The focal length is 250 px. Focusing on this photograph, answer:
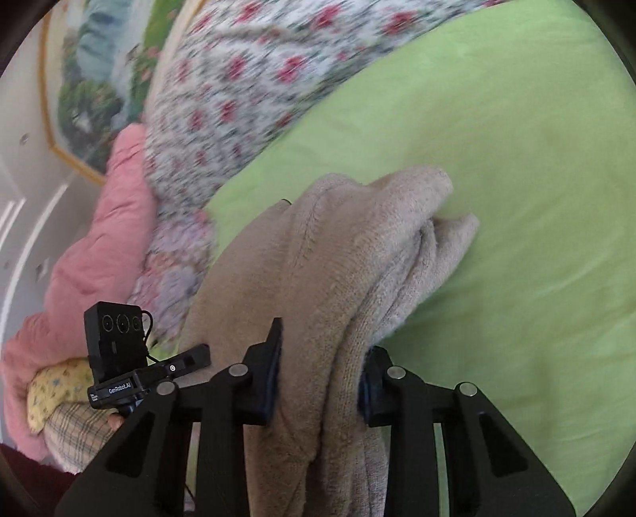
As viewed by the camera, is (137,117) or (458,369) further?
(137,117)

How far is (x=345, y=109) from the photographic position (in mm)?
338

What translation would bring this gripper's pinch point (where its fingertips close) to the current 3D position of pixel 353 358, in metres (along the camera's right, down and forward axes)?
(0.013, 0.000, -0.044)

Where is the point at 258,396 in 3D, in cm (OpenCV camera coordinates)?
(-1.9, 4.6, 7.2)

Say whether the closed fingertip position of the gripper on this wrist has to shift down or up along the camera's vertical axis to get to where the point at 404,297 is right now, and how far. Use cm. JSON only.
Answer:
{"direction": "up", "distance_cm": 2.0}

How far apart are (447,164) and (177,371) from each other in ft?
1.043

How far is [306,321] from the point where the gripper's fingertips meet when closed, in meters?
0.031

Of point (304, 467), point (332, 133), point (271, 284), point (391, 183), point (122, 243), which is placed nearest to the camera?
point (304, 467)

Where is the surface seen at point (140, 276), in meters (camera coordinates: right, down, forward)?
(-0.584, 0.052, 0.659)

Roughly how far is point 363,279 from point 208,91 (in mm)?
506

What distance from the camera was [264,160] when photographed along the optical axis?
50.2 cm

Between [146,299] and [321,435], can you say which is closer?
[321,435]

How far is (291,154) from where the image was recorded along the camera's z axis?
442 mm

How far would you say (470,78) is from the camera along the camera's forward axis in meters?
0.193

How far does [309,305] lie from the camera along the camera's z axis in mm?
102

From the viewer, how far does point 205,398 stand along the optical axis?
63 mm

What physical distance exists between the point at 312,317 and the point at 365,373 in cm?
3.2

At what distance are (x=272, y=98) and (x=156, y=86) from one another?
62.4 cm

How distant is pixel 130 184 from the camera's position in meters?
0.644

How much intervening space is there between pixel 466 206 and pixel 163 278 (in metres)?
0.781

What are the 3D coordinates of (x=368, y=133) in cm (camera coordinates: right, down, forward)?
(7.8, -18.7, 31.7)

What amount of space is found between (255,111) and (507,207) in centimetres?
44.9

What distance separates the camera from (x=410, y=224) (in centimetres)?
9.5

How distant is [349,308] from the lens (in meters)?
0.090

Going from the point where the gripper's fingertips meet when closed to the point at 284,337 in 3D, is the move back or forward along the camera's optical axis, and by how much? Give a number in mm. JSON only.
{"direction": "back", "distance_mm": 23}

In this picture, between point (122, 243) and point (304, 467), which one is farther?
point (122, 243)

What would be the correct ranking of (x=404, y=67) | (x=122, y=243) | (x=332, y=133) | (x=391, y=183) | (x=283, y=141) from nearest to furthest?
(x=391, y=183)
(x=404, y=67)
(x=332, y=133)
(x=283, y=141)
(x=122, y=243)
